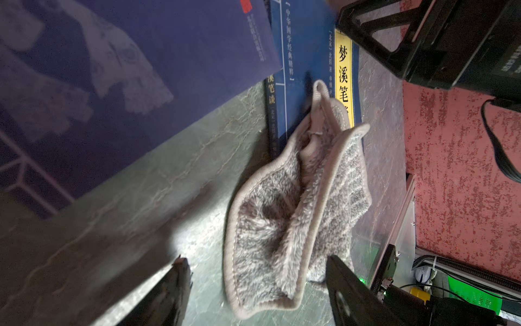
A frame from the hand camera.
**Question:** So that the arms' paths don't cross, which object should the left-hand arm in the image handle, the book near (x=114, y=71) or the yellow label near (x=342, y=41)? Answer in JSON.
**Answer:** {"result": "the book"}

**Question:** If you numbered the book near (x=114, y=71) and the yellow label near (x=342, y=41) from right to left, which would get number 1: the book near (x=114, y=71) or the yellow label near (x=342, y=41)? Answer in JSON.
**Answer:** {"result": "the yellow label"}

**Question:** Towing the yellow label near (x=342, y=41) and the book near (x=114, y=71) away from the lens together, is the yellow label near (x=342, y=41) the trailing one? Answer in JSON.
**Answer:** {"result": "no"}

